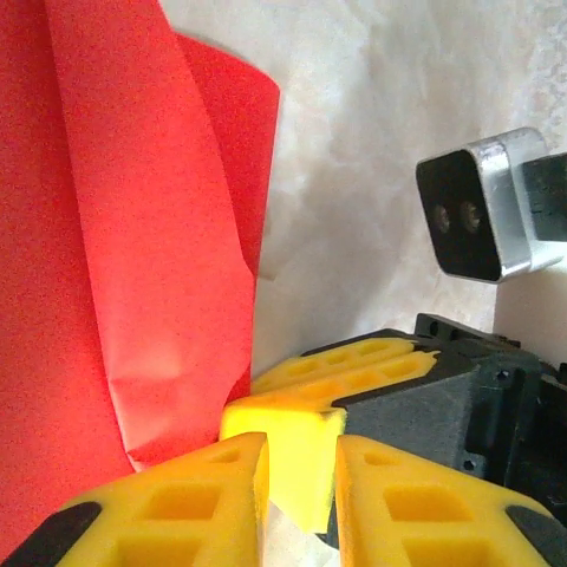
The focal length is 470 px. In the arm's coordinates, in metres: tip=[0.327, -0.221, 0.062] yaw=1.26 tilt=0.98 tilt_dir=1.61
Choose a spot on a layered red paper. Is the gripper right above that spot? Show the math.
Layered red paper: at (100, 144)
Going straight down, the gripper lands at: (159, 401)
Offset right in the image: about -0.012 m
Offset up in the image: about 0.063 m
Image right, in the arm's axes = (cos(yaw), sin(yaw)) = (cos(1.26), sin(1.26)) = (0.306, 0.952)
Image up, in the arm's axes = (-sin(yaw), cos(yaw)) = (-0.952, 0.306)
Move = offset right * image right + offset up * image up = -0.012 * (0.306, 0.952) + 0.063 * (-0.952, 0.306) = (-0.064, 0.008) m
Goal = tip + move = (0.327, -0.221) + (-0.064, 0.008) = (0.263, -0.213) m
Length of the move = sqrt((-0.064)^2 + 0.008^2) = 0.064 m
Lined up (within 0.02 m)? 0.064 >= 0.02, so no
